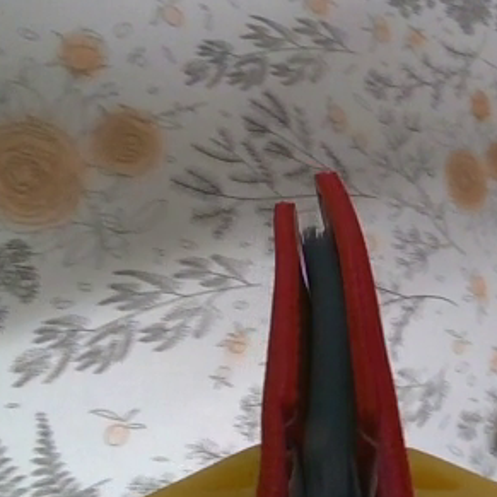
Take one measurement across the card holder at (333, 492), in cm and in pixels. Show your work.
Physical size: about 1.5 cm
Edge pixels: (263, 409), (397, 409)
Apparent size = 397 - 263 = 134 px
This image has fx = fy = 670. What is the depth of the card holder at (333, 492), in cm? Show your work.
Depth = focal length * physical size / apparent size = 670 * 1.5 / 134 = 7.5 cm
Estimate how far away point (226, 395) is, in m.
0.288
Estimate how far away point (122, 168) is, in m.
0.271
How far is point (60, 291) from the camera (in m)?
0.249
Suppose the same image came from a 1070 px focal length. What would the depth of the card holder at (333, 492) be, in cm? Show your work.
Depth = focal length * physical size / apparent size = 1070 * 1.5 / 134 = 12.0 cm
